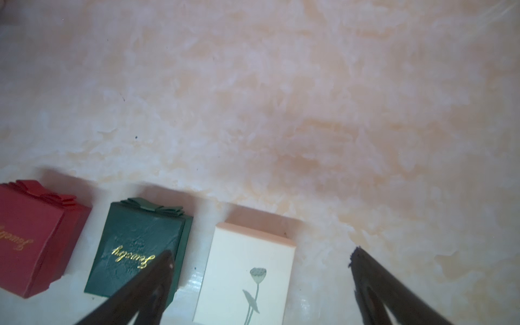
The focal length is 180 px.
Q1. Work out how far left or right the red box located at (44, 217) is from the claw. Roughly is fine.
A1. left by 23 centimeters

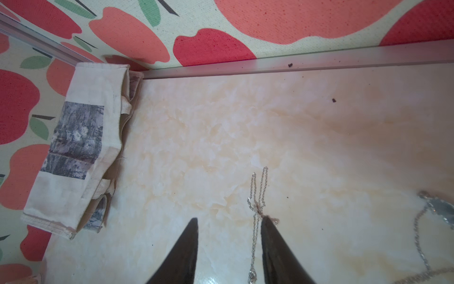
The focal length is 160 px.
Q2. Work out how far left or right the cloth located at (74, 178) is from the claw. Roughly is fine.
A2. left by 34 centimeters

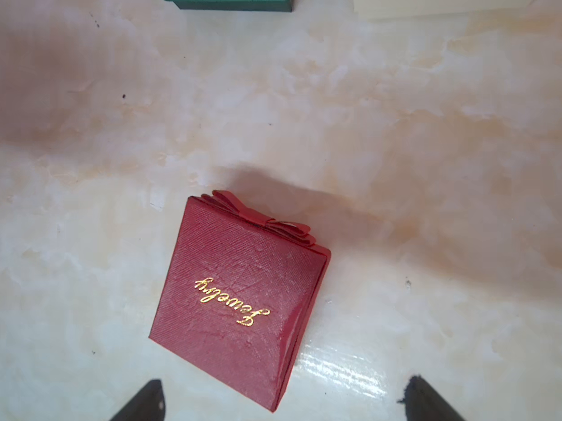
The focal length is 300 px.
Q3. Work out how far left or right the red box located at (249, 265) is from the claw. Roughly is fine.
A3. left by 2 centimeters

